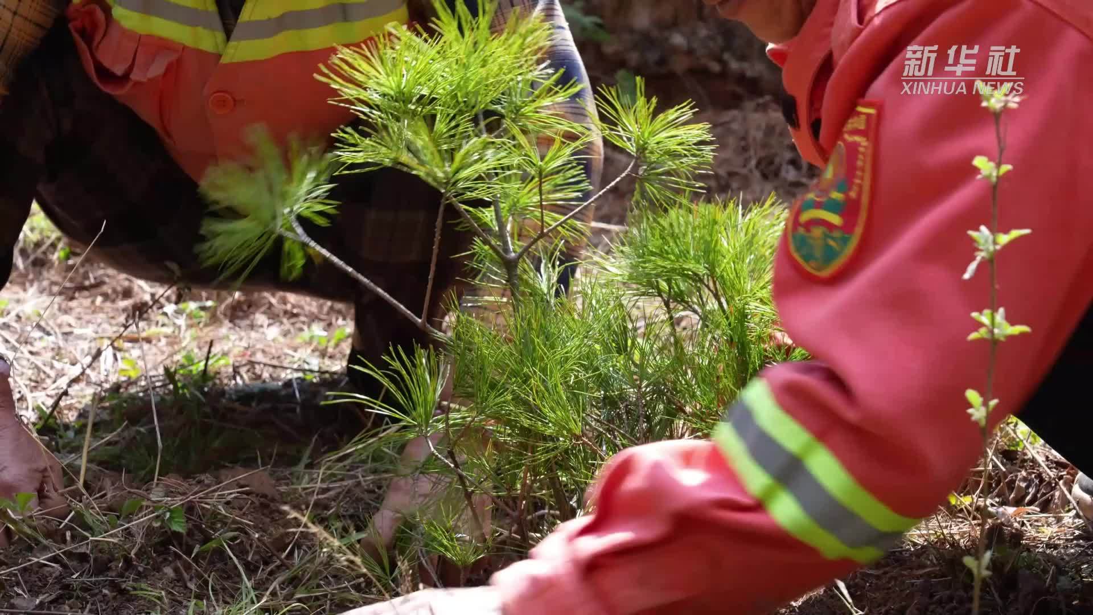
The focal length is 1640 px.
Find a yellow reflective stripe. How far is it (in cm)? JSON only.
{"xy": [819, 460], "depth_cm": 95.6}
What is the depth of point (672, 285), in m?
1.36
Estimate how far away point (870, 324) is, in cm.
95.9
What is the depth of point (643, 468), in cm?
99.6
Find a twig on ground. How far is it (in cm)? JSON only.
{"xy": [153, 400], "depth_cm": 172.9}
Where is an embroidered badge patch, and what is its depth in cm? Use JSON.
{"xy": [836, 199], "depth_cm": 101.9}
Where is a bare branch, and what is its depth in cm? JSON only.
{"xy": [357, 276], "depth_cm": 130.8}
